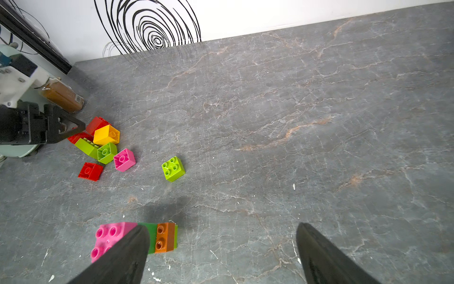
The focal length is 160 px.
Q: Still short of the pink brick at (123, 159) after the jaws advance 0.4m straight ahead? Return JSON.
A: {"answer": false}
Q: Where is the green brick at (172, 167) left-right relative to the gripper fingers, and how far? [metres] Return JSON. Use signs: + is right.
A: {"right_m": -0.092}
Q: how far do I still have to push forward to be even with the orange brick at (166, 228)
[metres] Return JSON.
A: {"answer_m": 0.077}
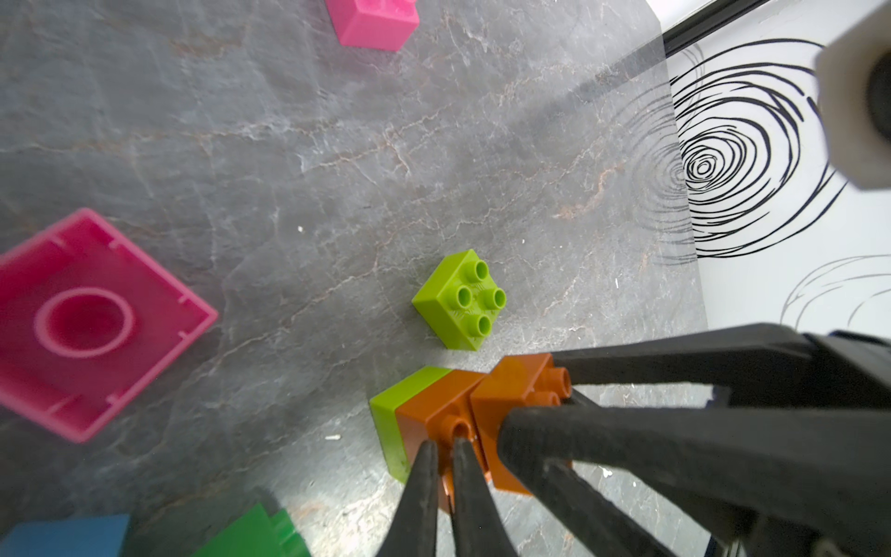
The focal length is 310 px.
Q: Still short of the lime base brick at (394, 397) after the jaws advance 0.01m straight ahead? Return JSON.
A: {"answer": true}
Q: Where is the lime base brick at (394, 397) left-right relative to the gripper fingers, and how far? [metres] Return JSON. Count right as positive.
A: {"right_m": -0.018}
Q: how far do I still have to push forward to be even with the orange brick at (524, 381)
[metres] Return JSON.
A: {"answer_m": 0.013}
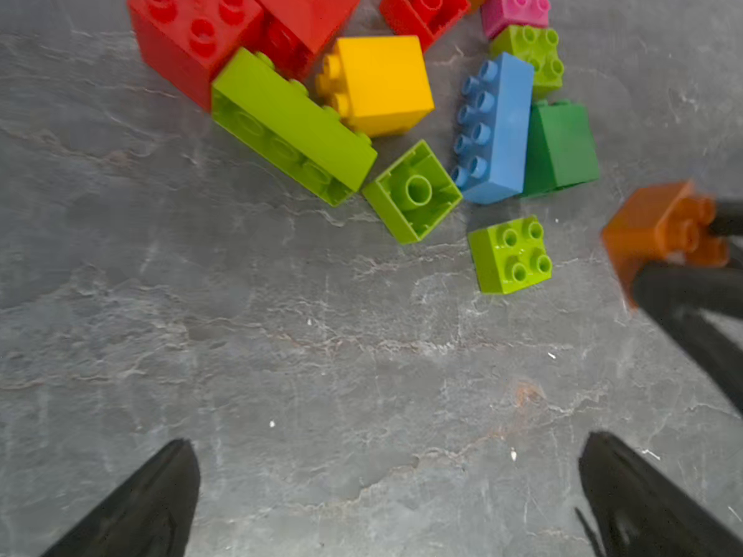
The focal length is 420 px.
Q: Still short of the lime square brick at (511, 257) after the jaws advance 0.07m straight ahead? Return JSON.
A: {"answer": true}
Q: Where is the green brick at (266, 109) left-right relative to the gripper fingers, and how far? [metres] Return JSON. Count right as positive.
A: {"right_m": -0.044}
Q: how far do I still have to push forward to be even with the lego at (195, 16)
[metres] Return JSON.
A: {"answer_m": 0.093}
